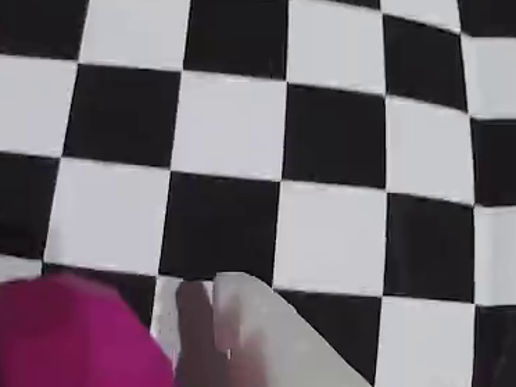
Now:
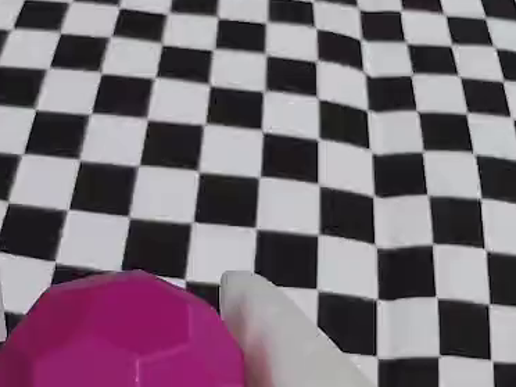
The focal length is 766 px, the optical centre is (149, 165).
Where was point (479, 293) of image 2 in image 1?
out of view
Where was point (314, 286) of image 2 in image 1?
[382, 185]
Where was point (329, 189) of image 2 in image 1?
[396, 18]
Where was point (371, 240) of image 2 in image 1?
[461, 107]
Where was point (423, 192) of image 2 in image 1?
out of view
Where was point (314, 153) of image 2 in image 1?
out of view
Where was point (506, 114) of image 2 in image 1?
out of view
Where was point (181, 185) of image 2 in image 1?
[161, 6]
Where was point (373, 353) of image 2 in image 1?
[471, 298]
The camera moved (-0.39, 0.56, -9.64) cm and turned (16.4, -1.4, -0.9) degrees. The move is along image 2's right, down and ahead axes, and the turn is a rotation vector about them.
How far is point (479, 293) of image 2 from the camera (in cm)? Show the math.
In image 1: out of view, so can't triangulate
Estimated depth ≈ 22.1 cm
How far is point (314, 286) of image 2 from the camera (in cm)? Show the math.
In image 1: (382, 185)
Lens distortion: too large to triangulate
Estimated depth ≈ 22.5 cm
